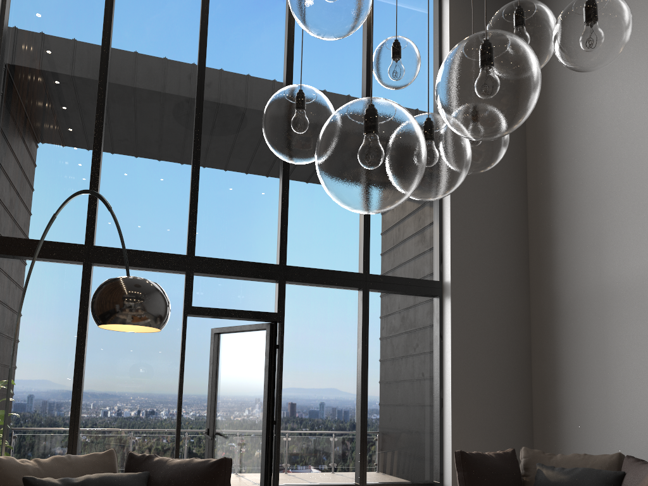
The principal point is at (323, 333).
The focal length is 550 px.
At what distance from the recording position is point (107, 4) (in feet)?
16.6

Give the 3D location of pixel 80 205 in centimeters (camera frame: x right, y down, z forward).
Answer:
(-215, -113, 489)

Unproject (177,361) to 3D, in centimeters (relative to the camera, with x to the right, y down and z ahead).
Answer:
(-132, 26, 498)

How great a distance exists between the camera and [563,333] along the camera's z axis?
5.39 meters

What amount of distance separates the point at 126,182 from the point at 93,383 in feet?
6.00

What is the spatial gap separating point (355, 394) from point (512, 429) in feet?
5.46

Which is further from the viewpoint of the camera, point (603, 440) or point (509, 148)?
point (509, 148)

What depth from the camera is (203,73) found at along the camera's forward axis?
5263 millimetres

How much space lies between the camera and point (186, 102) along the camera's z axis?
17.3 feet

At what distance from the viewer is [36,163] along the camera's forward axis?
15.8 feet

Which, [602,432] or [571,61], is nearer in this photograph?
[571,61]

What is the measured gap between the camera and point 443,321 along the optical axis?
18.8 feet

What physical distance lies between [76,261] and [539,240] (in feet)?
14.8

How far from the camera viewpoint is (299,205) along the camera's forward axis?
18.1 ft

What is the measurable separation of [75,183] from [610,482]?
494 centimetres

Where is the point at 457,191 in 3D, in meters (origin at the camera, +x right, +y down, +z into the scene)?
(1.39, -1.48, 5.78)

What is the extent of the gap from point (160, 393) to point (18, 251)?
1.66m

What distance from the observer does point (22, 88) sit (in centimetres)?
485

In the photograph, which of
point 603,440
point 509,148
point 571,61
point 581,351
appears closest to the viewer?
point 571,61

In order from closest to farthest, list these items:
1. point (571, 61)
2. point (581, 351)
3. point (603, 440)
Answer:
point (571, 61), point (603, 440), point (581, 351)

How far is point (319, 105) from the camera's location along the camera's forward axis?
1676 millimetres

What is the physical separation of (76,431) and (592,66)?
4.43 m

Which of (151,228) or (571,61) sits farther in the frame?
(151,228)
